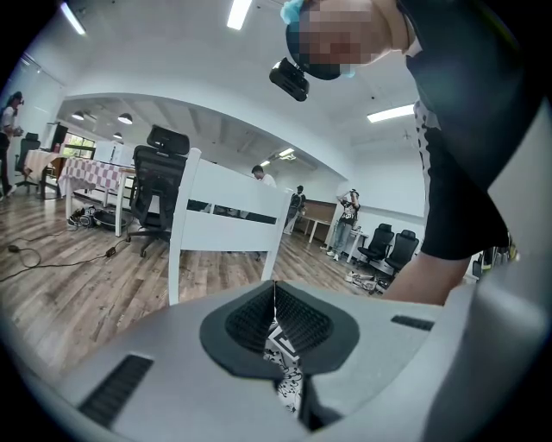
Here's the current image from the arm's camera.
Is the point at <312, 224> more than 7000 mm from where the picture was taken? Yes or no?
No
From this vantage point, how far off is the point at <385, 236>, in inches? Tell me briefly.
Seen from the camera, the point at <385, 236> lies at a depth of 92.5 in.
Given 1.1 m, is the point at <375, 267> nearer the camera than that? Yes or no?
No
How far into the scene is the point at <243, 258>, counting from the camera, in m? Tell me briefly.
From the lens, the point at <243, 258> is about 1.599 m away.
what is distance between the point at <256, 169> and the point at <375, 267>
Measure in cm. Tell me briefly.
The distance of the point at <256, 169> from the point at <375, 267> is about 342.1 cm.
